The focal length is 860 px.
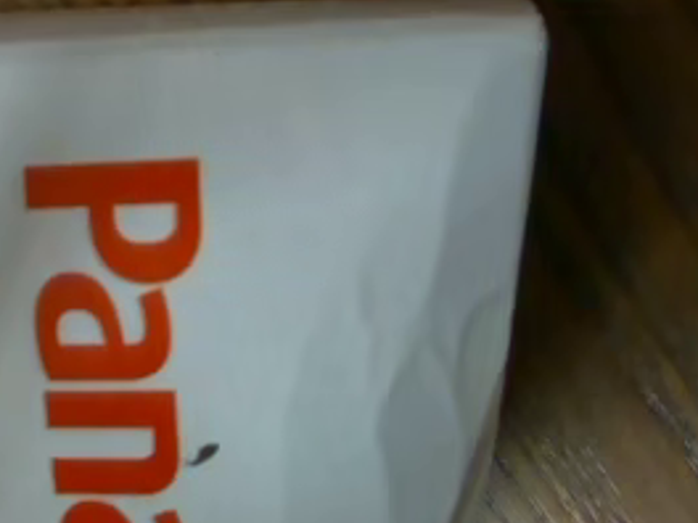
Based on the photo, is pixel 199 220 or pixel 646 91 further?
pixel 646 91

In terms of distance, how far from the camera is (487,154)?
0.056 metres

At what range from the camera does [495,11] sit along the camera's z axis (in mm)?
55

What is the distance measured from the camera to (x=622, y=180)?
0.287ft

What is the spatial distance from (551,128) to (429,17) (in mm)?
34

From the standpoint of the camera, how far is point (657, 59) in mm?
83

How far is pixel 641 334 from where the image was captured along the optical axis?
0.094m

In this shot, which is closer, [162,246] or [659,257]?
[162,246]

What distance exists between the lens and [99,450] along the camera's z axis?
0.058m

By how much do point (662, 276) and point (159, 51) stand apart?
6.0 centimetres

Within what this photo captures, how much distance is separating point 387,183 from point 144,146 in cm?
1.5

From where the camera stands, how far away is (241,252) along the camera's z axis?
5.5cm

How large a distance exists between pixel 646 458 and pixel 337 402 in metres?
0.056

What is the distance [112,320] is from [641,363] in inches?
2.41

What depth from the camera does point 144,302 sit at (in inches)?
2.19

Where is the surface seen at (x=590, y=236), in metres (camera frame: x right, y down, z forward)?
(0.024, -0.002, 0.090)

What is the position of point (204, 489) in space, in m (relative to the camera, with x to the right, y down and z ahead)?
(-0.010, 0.016, 0.059)

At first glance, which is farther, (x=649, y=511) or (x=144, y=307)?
(x=649, y=511)

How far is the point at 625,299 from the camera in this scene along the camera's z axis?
0.303 feet

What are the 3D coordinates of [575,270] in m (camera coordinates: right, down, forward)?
(0.022, 0.001, 0.091)
